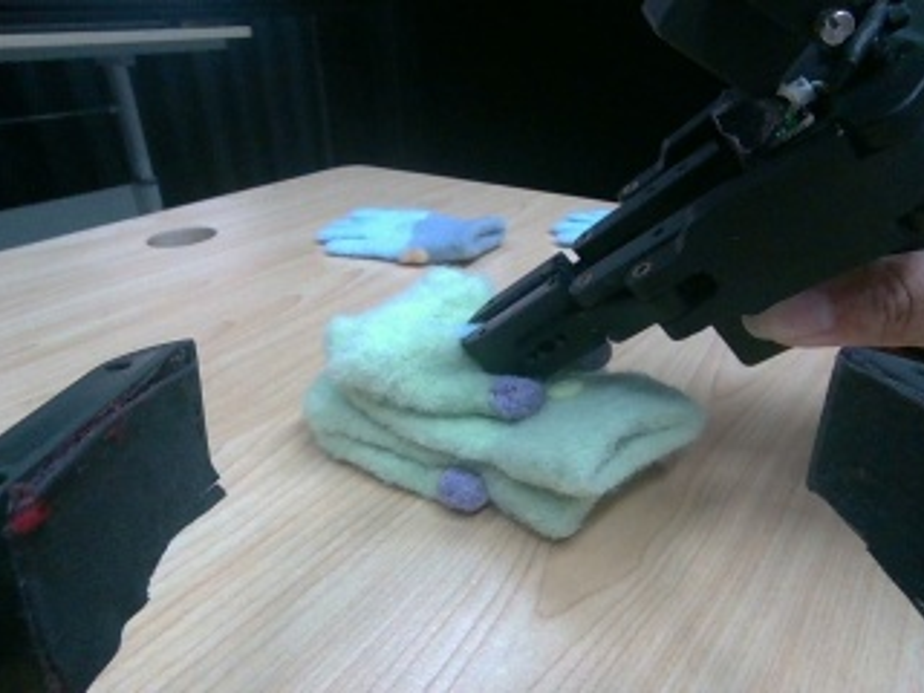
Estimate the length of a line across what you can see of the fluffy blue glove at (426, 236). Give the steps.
Actual span ≈ 12.7 cm
Opposite edges: (319, 236), (500, 236)
Apparent span = 500 - 319 = 181 px
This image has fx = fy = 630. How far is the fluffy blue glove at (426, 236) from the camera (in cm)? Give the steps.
Distance = focal length · actual span / apparent span = 630 · 12.7 / 181 = 44.2 cm
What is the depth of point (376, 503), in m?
0.197
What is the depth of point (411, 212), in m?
0.450
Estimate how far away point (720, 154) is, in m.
0.171
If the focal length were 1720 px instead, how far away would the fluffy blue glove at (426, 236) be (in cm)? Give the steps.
Distance = focal length · actual span / apparent span = 1720 · 12.7 / 181 = 120.7 cm
